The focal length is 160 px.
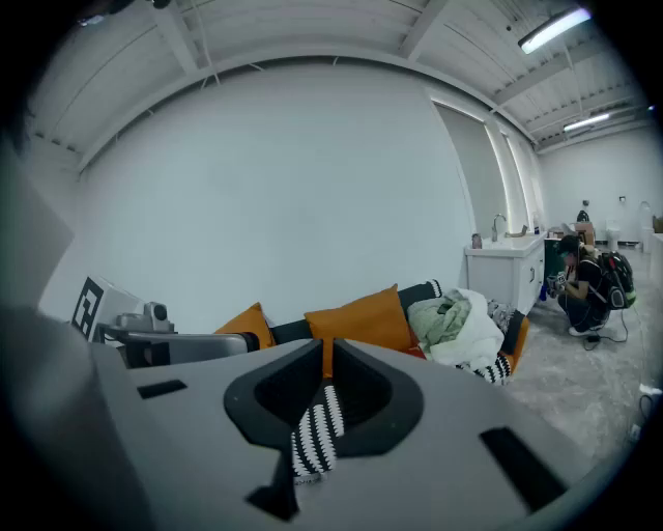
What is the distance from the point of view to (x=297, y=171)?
0.89 metres

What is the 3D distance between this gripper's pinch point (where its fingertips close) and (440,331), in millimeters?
842

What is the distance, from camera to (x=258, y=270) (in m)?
0.89

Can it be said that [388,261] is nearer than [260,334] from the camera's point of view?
No

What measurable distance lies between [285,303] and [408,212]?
1028 mm

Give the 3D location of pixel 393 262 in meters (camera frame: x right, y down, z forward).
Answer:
(0.412, -0.008, 1.012)

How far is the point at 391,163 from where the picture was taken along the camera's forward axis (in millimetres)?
978

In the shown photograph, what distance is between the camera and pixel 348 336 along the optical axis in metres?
0.76

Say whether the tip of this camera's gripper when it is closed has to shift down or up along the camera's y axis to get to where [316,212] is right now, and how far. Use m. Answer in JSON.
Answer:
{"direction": "up", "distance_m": 0.370}

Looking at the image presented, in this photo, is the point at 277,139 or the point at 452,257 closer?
the point at 277,139

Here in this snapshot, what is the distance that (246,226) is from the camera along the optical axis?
2.837 feet

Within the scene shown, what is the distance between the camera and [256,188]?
862 mm

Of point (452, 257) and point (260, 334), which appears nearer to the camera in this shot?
point (260, 334)

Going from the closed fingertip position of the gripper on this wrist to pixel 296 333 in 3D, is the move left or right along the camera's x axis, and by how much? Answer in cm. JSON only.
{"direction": "left", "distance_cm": 20.1}

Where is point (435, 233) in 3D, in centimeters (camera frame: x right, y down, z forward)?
(78.7, -23.0, 105.3)

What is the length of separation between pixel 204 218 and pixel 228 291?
0.50 m

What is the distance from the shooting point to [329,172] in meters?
0.92

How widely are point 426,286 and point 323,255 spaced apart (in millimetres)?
756

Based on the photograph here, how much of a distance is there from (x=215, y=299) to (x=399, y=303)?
1107 millimetres

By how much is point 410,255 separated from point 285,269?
2.767 ft

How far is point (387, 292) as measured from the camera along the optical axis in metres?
0.83

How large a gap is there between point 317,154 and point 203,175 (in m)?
0.79

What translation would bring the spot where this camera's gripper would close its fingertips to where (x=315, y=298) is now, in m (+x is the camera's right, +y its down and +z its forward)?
(-0.094, 0.156, 0.838)

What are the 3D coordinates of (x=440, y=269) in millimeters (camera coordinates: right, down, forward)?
(845, 39, 1074)

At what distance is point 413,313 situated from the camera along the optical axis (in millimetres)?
854
